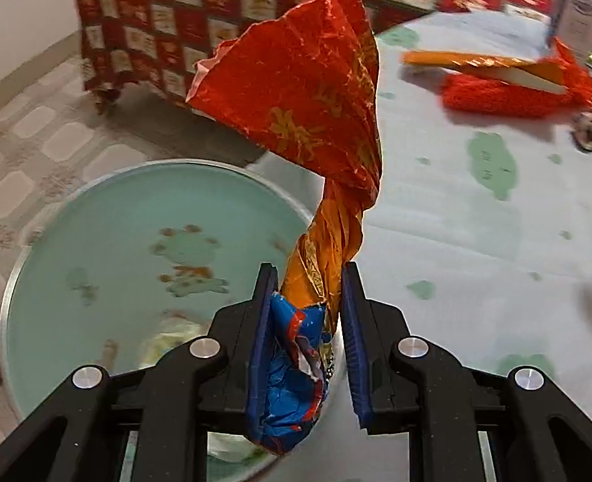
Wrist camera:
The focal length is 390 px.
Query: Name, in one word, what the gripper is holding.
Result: Wrapper
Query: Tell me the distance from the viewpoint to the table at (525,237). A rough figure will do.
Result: 217 mm
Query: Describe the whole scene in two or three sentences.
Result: A black gripper holds a crumpled, shiny wrapper in red, orange and blue, close to a pale green round container with some light-coloured litter inside. To the right is a white surface with a green pattern, with more red and orange items near its far edge. A tiled floor and a red and cream patterned cloth are visible in the background at the upper left.
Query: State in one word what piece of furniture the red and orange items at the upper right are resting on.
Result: Table
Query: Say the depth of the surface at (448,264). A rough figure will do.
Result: 201 mm
